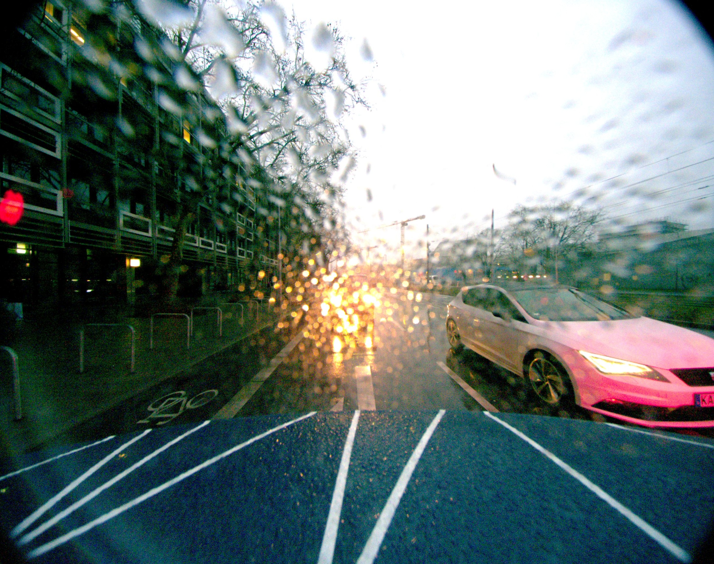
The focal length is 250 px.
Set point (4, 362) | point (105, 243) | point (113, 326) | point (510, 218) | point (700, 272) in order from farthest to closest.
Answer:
point (510, 218) → point (700, 272) → point (105, 243) → point (113, 326) → point (4, 362)

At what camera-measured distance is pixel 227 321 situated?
1096cm

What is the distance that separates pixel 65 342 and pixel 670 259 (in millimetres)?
55740

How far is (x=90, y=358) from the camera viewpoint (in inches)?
222

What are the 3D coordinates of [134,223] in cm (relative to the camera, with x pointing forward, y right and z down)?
(1601, -1429, -393)

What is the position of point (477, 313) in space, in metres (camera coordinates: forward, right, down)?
(4.64, 2.20, 0.53)

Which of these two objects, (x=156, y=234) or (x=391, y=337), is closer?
(x=391, y=337)

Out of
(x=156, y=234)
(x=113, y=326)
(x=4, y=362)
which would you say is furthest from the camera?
(x=156, y=234)

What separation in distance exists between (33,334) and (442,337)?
12493 mm

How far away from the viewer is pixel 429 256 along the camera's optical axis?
33115mm

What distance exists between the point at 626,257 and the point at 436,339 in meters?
50.3

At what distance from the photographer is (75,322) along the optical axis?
1006cm

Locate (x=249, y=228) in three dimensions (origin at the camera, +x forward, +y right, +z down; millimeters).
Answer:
(32081, -13899, -7238)

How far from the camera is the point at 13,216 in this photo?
9.37m

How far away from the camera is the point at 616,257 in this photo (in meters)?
39.8

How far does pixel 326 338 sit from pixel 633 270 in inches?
2034

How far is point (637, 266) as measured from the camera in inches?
1453

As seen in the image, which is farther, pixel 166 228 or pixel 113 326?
pixel 166 228

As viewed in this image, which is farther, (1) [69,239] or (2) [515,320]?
(1) [69,239]

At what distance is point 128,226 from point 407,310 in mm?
17725

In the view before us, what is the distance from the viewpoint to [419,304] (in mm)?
16225

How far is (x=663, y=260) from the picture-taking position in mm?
33662

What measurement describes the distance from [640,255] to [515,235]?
22.3 m
